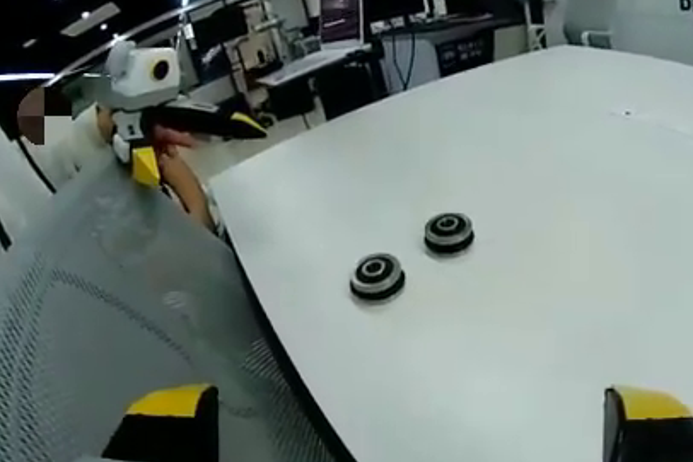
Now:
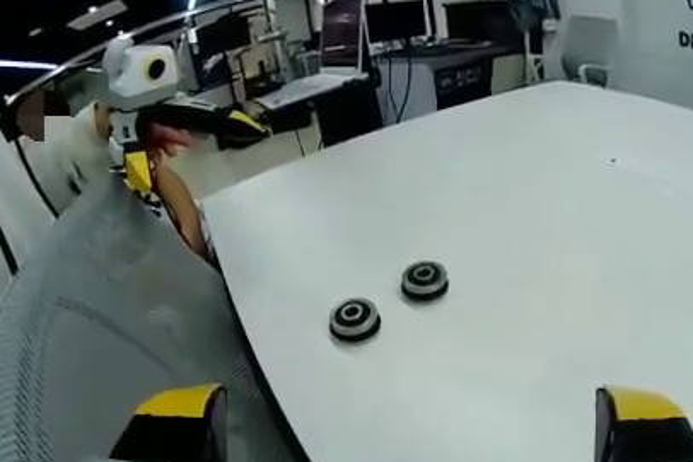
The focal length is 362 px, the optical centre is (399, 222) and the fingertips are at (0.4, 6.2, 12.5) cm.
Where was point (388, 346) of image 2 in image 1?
[412, 304]
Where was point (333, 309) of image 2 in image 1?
[353, 266]
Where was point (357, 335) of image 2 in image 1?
[379, 292]
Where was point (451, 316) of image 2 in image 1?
[476, 269]
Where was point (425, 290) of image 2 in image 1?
[450, 241]
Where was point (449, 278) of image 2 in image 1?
[474, 229]
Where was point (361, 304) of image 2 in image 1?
[383, 259]
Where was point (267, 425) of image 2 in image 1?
[286, 400]
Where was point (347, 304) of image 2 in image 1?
[368, 260]
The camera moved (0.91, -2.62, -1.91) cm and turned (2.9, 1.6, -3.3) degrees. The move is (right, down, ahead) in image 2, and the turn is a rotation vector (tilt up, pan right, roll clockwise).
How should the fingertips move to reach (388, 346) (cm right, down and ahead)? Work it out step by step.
Match in image 1: (412, 304)
Lens distortion: too large to triangulate
Depth by eye ~ 28.9 cm
Right of the camera ~ -0.9 cm
Down from the camera ~ 10.3 cm
From the fingertips = (right, down, depth) - fingertips = (-0.9, 10.3, 28.9) - (0.4, 6.2, 12.5) = (-1.3, 4.1, 16.4) cm
Between the fingers? no
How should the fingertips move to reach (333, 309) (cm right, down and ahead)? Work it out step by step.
Match in image 1: (353, 266)
Lens distortion: too large to triangulate
Depth by eye ~ 31.1 cm
Right of the camera ~ -5.8 cm
Down from the camera ~ 7.7 cm
From the fingertips = (right, down, depth) - fingertips = (-5.8, 7.7, 31.1) - (0.4, 6.2, 12.5) = (-6.2, 1.5, 18.6) cm
Between the fingers? no
